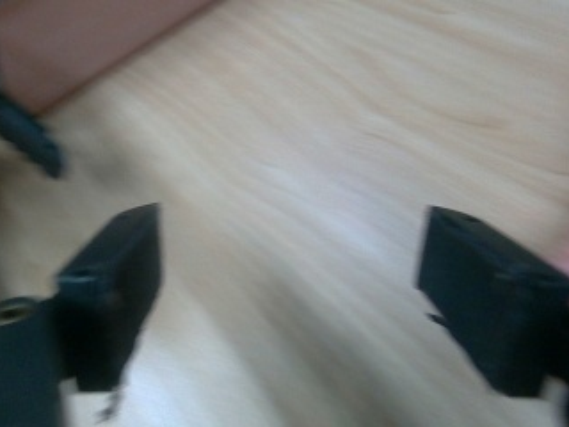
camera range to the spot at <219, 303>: 0.17 meters
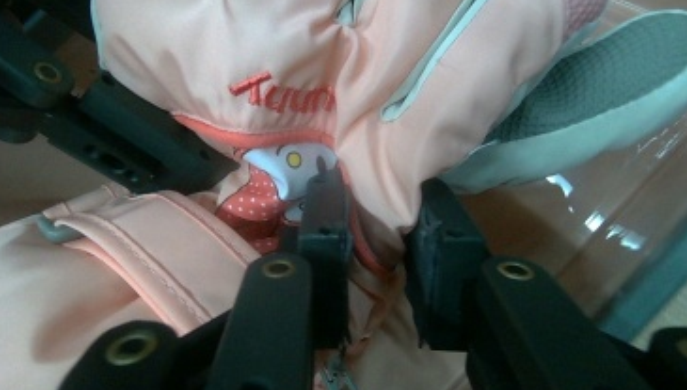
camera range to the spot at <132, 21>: 0.09 meters
